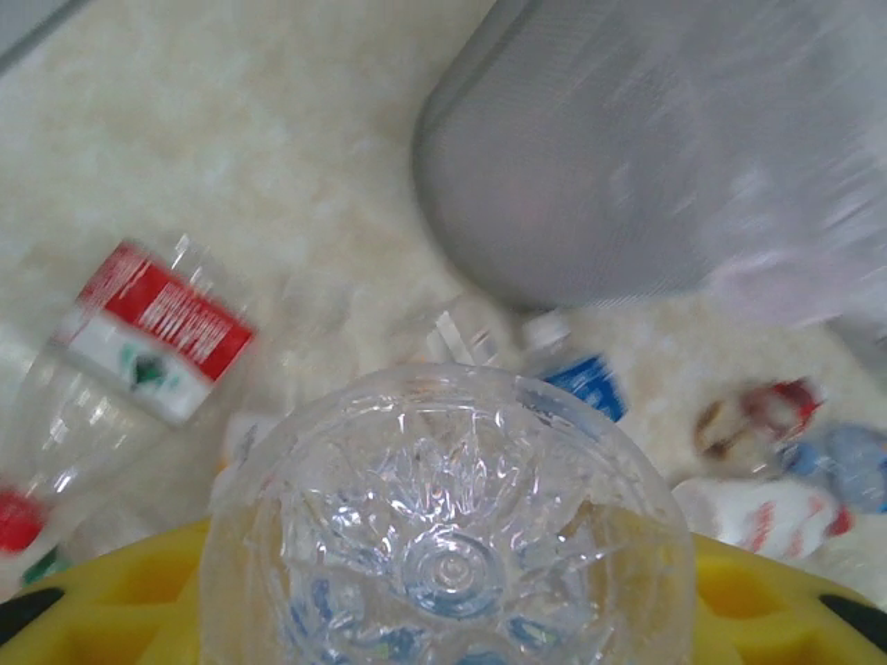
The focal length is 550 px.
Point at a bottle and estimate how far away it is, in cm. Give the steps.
Location: (556, 360)
Endpoints: (524, 325), (617, 420)
Size in the image = sqrt((617 - 524)^2 + (420 - 325)^2) = 133 px
Real size: about 9.2 cm
Distance = focal length * real size / size in the image = 550 * 9.2 / 133 = 38.0 cm
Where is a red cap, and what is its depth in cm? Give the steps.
Location: (22, 520)
Endpoints: (22, 495), (22, 550)
Size in the image = 550 - 495 = 55 px
Real size: about 2.5 cm
Distance = focal length * real size / size in the image = 550 * 2.5 / 55 = 25.0 cm
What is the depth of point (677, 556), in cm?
7.3
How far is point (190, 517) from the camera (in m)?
0.312
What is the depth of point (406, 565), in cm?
6.9
